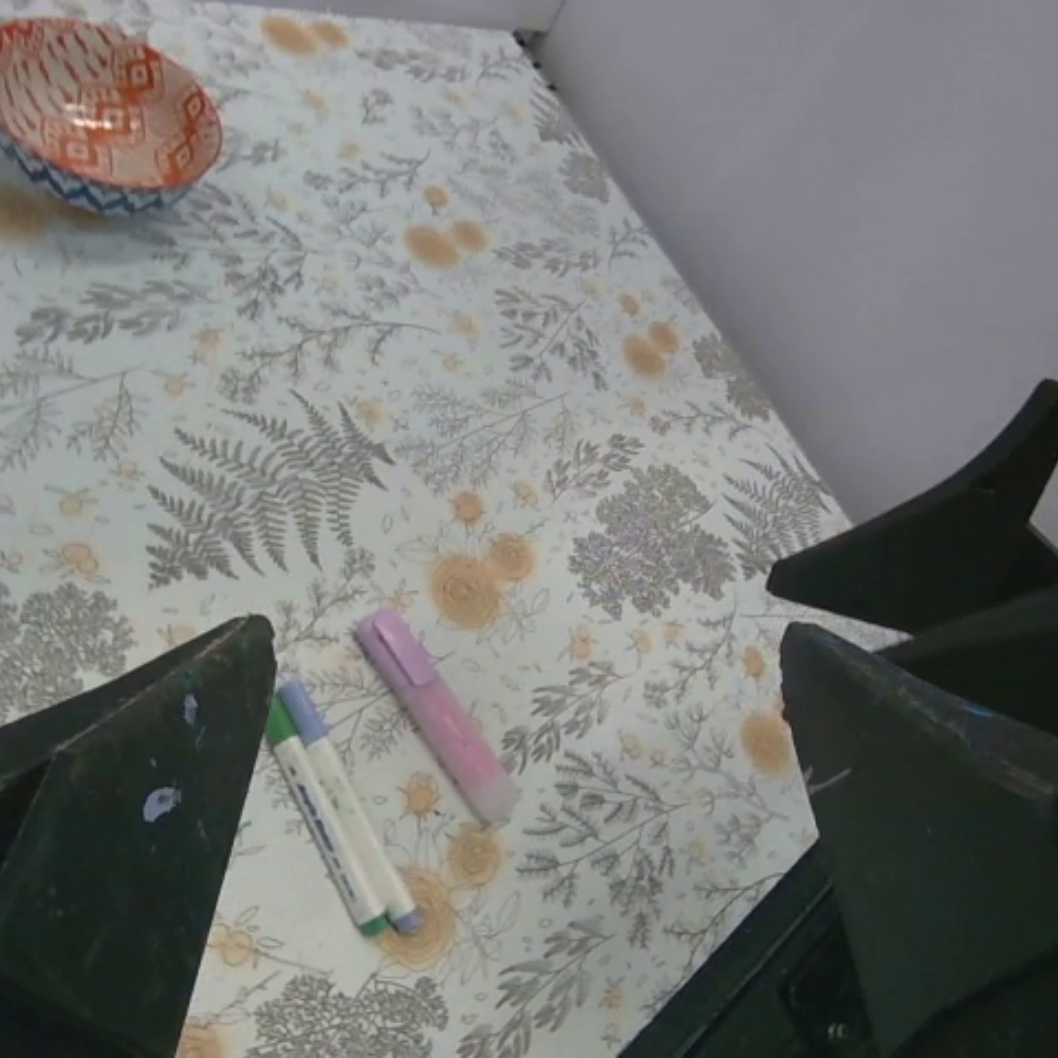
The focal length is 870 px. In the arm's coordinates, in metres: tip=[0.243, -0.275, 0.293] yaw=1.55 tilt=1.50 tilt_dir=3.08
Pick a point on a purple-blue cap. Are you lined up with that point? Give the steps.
Purple-blue cap: pixel (298, 704)
Going straight down, the gripper lands at: (172, 915)
Offset right in the picture ≈ 0.031 m
Offset up in the picture ≈ 0.093 m
Picture right, in the arm's axes = (cos(yaw), sin(yaw)) = (cos(1.55), sin(1.55)) = (0.021, 1.000)
Picture up, in the arm's axes = (-sin(yaw), cos(yaw)) = (-1.000, 0.021)
Move = offset right × picture right + offset up × picture up = 0.031 × (0.021, 1.000) + 0.093 × (-1.000, 0.021) = (-0.092, 0.033) m
New position = tip + move = (0.243, -0.275) + (-0.092, 0.033) = (0.151, -0.242) m
Length of the move = √((-0.092)² + 0.033²) = 0.098 m
Lined up (within 0.02 m)? 0.098 ≥ 0.02, so no
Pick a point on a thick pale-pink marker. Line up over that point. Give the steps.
Thick pale-pink marker: pixel (391, 644)
Going straight down, the gripper lands at: (172, 915)
Offset right in the picture ≈ 0.068 m
Offset up in the picture ≈ 0.128 m
Picture right, in the arm's axes = (cos(yaw), sin(yaw)) = (cos(1.55), sin(1.55)) = (0.021, 1.000)
Picture up, in the arm's axes = (-sin(yaw), cos(yaw)) = (-1.000, 0.021)
Move = offset right × picture right + offset up × picture up = 0.068 × (0.021, 1.000) + 0.128 × (-1.000, 0.021) = (-0.127, 0.071) m
New position = tip + move = (0.243, -0.275) + (-0.127, 0.071) = (0.116, -0.204) m
Length of the move = √((-0.127)² + 0.071²) = 0.145 m
Lined up already (within 0.02 m)? 0.145 ≥ 0.02, so no
